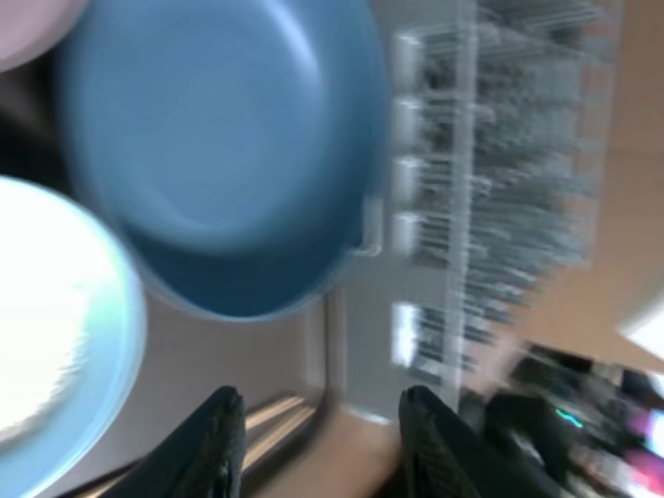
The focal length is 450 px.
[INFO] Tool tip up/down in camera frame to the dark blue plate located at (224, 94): up
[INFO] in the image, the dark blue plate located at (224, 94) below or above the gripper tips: above
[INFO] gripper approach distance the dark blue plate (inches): 8.0
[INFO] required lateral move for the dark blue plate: left
